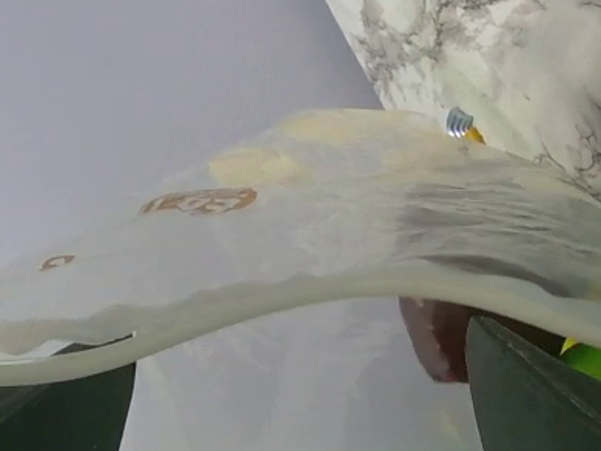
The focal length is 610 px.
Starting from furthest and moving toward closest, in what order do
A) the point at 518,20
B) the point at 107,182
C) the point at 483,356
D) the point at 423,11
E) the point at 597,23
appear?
1. the point at 107,182
2. the point at 423,11
3. the point at 518,20
4. the point at 597,23
5. the point at 483,356

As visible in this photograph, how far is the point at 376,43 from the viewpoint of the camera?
0.519 m

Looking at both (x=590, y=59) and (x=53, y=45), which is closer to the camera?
(x=590, y=59)

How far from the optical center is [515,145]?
347 millimetres

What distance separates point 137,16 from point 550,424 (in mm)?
690

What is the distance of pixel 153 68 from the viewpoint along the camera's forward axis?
68.6 centimetres

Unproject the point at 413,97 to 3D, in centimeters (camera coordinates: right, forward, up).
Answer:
(9.3, 49.6, 10.4)

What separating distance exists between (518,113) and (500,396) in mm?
236

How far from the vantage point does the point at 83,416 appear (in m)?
0.116

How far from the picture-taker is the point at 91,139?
2.249ft

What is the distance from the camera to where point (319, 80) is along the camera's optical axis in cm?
67.4

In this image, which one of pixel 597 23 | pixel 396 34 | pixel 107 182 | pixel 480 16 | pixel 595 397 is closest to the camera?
pixel 595 397

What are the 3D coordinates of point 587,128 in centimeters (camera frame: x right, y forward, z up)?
(12.6, 26.1, 4.2)

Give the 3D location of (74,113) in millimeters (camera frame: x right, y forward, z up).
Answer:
(-251, 688, 124)

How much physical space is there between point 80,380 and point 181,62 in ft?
2.011

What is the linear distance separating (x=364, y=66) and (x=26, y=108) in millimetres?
380

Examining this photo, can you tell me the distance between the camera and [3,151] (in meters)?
0.690

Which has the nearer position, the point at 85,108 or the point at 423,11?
the point at 423,11

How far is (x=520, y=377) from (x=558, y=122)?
212mm

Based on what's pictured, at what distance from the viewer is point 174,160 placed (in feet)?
2.225

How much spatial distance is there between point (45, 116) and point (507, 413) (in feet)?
2.229

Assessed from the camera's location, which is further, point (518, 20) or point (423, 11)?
point (423, 11)

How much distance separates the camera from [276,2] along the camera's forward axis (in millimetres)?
682
